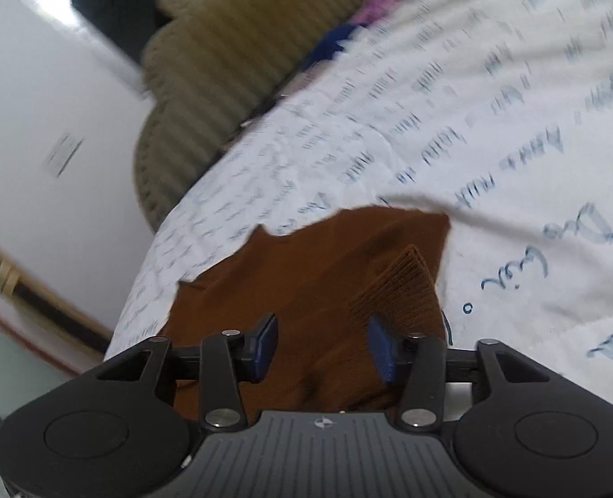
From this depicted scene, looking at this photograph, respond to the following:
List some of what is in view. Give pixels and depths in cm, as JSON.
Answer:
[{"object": "garment", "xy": [317, 274], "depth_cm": 25.1}]

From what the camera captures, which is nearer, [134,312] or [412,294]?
[412,294]

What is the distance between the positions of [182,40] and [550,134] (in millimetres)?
1374

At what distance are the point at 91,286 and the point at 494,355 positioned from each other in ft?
4.646

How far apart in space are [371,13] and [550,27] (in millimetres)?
937

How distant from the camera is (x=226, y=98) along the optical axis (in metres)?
1.227

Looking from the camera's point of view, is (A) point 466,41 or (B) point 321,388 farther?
(A) point 466,41

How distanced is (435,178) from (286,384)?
16.9cm

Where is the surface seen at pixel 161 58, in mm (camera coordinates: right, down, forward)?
(-581, -745, 1074)

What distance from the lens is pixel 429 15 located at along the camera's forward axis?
0.395 meters

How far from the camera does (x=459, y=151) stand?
0.698 feet

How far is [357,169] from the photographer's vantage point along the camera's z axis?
311 mm

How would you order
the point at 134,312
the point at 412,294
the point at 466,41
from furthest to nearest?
the point at 134,312 → the point at 466,41 → the point at 412,294

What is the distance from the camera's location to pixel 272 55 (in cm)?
127.0

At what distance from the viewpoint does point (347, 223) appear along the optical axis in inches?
10.33

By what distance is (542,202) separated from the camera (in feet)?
0.460

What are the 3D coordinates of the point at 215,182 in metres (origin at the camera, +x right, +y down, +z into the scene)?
(-0.182, -0.132, 0.644)

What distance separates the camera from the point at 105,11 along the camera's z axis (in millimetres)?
984
